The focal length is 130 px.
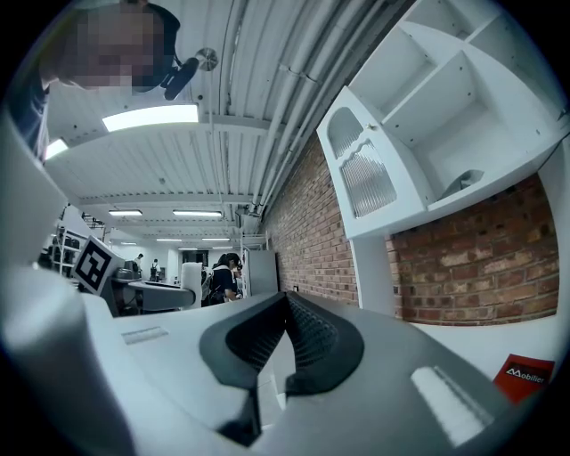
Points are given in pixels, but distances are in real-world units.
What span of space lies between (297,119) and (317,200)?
0.822 meters

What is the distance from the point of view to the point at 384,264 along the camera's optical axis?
52.2 centimetres

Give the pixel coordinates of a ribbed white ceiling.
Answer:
(253, 73)

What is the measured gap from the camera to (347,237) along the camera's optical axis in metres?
0.500

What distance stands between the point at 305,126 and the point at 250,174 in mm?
1369

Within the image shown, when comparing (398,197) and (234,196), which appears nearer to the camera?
(398,197)

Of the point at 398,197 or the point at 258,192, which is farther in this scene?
the point at 258,192

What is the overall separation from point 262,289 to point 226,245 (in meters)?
2.184

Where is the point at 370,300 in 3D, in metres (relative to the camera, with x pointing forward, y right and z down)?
(0.443, 0.324, 0.295)

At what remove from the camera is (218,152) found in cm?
173.7

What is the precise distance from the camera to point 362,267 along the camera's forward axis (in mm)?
474

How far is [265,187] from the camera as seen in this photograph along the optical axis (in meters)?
2.174

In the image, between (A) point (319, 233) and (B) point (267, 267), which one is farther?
(B) point (267, 267)

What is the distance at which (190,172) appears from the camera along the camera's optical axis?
6.477 ft

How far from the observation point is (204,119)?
1102mm

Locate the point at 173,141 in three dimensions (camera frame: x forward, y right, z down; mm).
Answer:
(1337, -1580, -1169)

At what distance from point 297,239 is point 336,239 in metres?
0.704

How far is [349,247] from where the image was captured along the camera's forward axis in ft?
2.854
